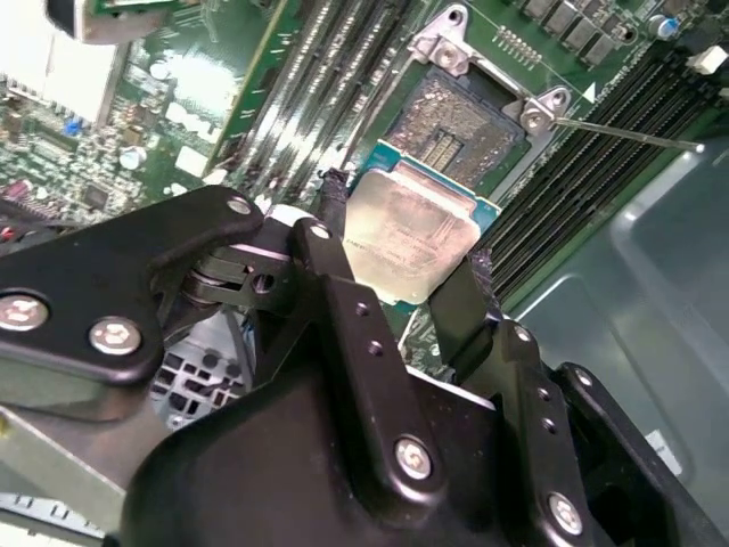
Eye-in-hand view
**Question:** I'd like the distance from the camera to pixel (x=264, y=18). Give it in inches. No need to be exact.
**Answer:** Around 7 inches

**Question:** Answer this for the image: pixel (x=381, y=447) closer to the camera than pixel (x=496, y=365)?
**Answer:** Yep

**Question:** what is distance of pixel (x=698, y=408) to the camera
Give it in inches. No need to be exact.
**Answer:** Around 6 inches

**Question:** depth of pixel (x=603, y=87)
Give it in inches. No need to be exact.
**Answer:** Around 7 inches

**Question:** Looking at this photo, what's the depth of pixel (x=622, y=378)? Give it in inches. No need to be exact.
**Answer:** Around 7 inches

